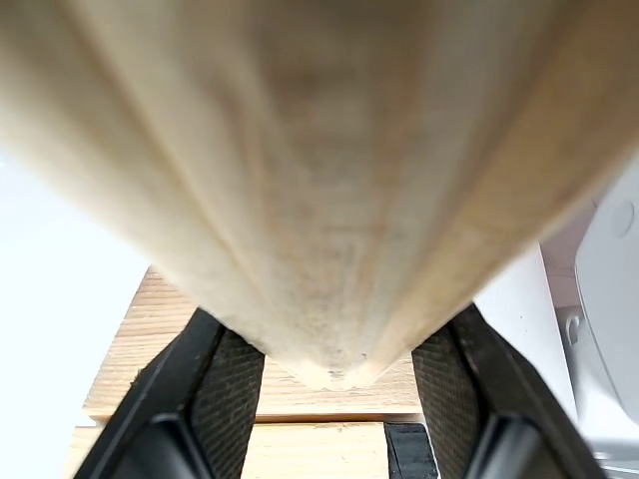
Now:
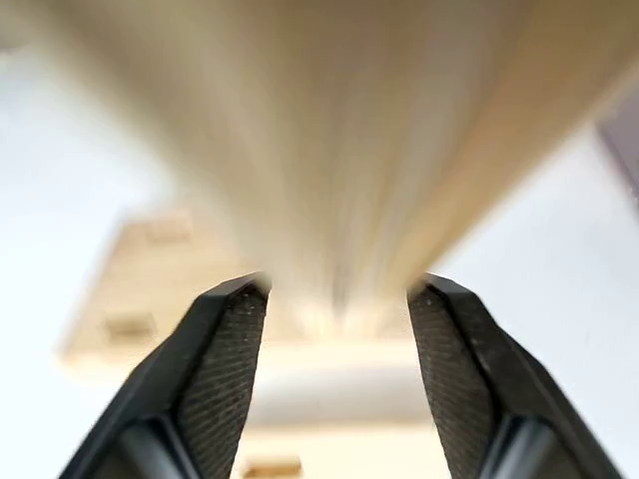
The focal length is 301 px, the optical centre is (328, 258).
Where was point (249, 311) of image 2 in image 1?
on the gripper
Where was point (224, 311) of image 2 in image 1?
on the gripper
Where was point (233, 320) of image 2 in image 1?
on the gripper
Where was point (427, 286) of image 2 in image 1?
on the gripper
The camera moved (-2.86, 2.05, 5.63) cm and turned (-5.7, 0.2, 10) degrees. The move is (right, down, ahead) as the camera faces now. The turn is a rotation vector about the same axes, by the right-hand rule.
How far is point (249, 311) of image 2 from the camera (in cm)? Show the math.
In image 1: it moves with the camera, so can't triangulate
Estimated depth ~ 8.1 cm
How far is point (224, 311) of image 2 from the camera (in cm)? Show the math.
In image 1: it moves with the camera, so can't triangulate
Estimated depth ~ 6.8 cm
